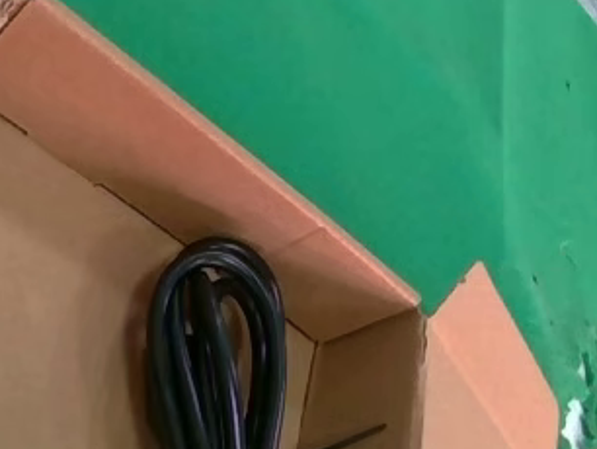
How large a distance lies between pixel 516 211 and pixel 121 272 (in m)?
0.304

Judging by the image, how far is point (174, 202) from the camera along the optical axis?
26.0cm

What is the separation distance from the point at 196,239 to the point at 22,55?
0.089m

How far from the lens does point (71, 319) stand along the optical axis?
0.761ft

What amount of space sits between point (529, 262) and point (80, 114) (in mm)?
323

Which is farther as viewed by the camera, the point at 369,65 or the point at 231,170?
the point at 369,65

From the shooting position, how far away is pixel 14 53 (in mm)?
217

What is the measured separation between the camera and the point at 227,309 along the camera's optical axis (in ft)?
0.869

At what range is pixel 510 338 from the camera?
1.149ft

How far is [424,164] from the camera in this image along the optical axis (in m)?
0.430

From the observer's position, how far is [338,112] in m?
0.389

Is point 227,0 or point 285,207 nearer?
point 285,207

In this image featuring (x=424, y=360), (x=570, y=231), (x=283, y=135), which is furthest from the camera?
(x=570, y=231)

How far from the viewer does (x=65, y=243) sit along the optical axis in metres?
0.239

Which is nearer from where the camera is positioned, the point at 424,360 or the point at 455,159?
the point at 424,360

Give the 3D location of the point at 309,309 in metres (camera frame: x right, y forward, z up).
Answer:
(0.004, 0.294, -0.032)

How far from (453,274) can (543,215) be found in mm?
131

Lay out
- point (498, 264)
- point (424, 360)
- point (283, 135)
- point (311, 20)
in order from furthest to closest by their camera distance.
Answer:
point (498, 264) > point (311, 20) > point (283, 135) > point (424, 360)

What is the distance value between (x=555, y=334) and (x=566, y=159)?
6.20 inches

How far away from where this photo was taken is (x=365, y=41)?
1.414 feet

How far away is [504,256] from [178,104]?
0.913ft

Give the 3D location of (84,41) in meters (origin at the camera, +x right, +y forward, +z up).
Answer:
(-0.061, 0.214, 0.052)

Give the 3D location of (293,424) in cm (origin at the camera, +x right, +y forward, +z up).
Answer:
(-0.2, 28.7, -7.5)
